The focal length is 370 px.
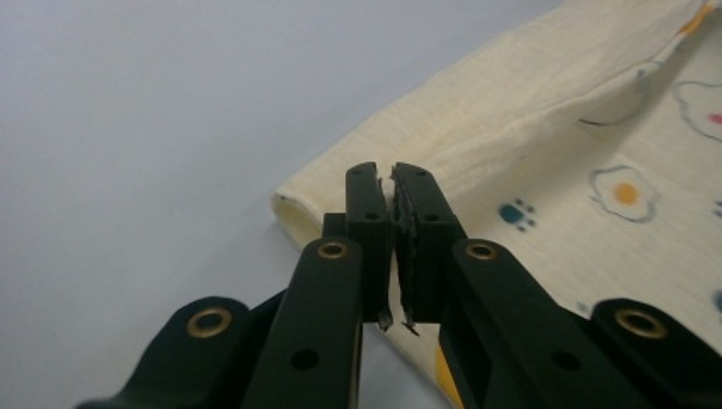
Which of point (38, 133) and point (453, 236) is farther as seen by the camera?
point (38, 133)

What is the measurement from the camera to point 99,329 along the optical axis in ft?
0.413

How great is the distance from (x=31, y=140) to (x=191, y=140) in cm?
7.0

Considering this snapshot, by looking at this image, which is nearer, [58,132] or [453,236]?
[453,236]

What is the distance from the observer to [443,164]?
0.433 ft

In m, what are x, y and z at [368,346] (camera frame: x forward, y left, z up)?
(0.128, -0.003, -0.050)

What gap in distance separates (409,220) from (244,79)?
0.142 metres

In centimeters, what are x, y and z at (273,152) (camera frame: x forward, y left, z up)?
(16.8, 3.9, 2.3)

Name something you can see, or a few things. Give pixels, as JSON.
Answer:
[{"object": "folded cloth", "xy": [552, 145]}]

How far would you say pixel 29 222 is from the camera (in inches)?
5.66

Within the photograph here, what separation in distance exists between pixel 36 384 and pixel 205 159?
9.7 centimetres

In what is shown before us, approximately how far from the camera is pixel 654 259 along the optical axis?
0.141 metres

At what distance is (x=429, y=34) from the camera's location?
21.4 centimetres

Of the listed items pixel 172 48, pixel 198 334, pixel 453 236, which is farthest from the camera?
pixel 172 48

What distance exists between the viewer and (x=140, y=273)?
0.137 m

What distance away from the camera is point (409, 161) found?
5.52 inches

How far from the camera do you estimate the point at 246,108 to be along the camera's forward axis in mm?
180

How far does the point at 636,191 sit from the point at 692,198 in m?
0.024
